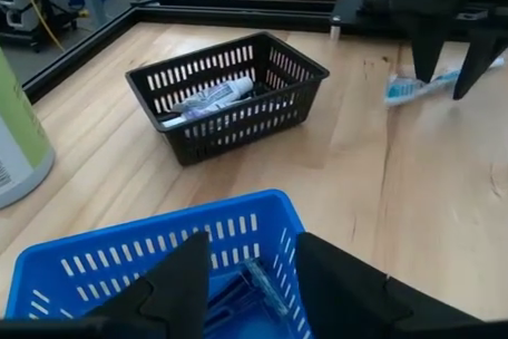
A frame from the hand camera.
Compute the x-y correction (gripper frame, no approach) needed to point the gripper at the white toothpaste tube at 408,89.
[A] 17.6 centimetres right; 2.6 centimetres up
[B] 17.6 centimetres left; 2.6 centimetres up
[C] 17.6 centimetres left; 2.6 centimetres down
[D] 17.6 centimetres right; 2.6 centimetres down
A
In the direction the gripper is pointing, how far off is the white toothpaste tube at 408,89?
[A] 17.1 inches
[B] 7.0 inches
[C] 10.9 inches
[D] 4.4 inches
C
